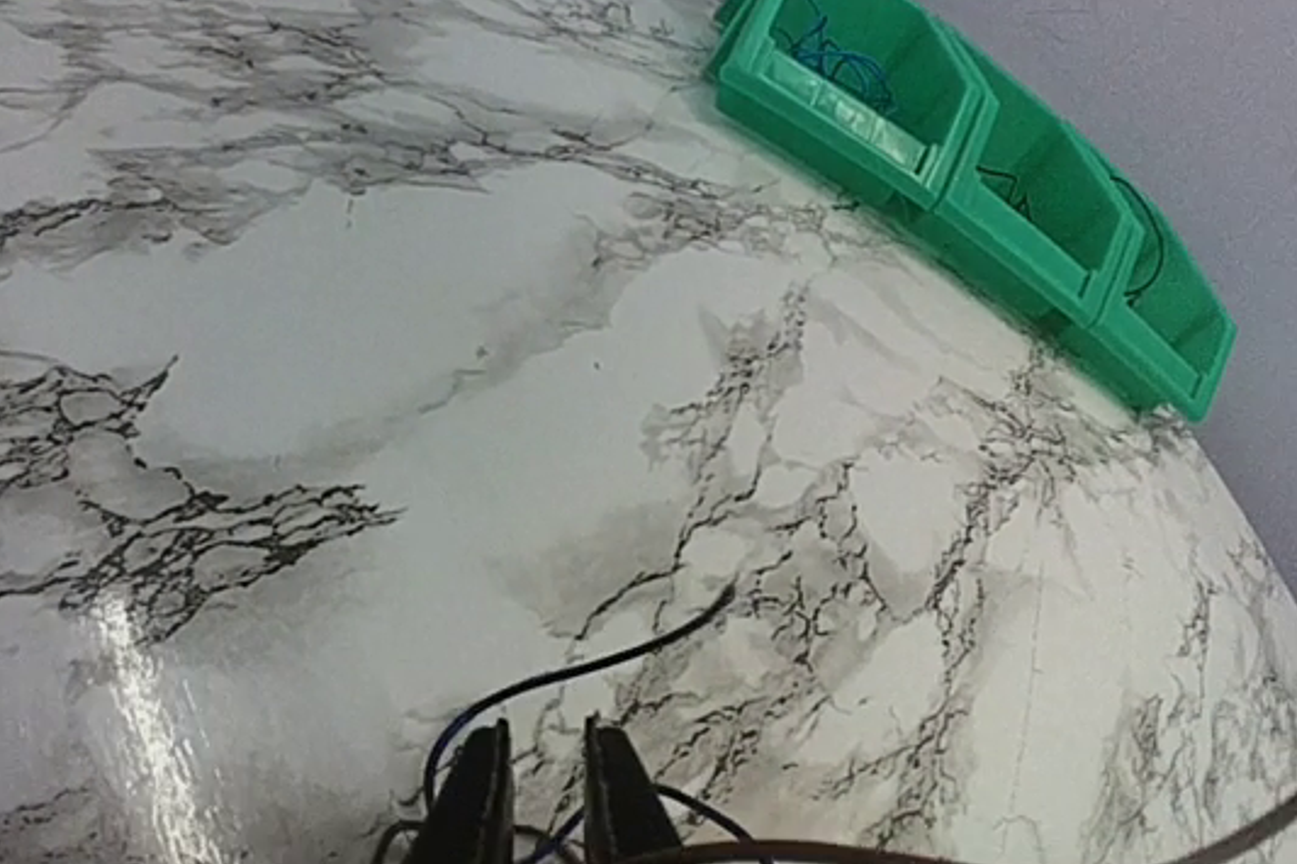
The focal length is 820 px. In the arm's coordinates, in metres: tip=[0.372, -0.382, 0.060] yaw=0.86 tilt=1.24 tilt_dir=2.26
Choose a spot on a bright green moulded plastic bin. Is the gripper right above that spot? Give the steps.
Bright green moulded plastic bin: at (901, 159)
Going straight down, the gripper lands at: (421, 822)
Offset right in the picture ~ 0.191 m
Offset up in the picture ~ 0.278 m
Picture right, in the arm's axes = (cos(yaw), sin(yaw)) = (cos(0.86), sin(0.86)) = (0.652, 0.758)
Picture up, in the arm's axes = (-sin(yaw), cos(yaw)) = (-0.758, 0.652)
Move = offset right * picture right + offset up * picture up = 0.191 * (0.652, 0.758) + 0.278 * (-0.758, 0.652) = (-0.086, 0.326) m
Goal = tip + move = (0.372, -0.382) + (-0.086, 0.326) = (0.286, -0.056) m
Length of the move = sqrt((-0.086)**2 + 0.326**2) = 0.337 m
Lined up (within 0.02 m)? 0.337 >= 0.02, so no
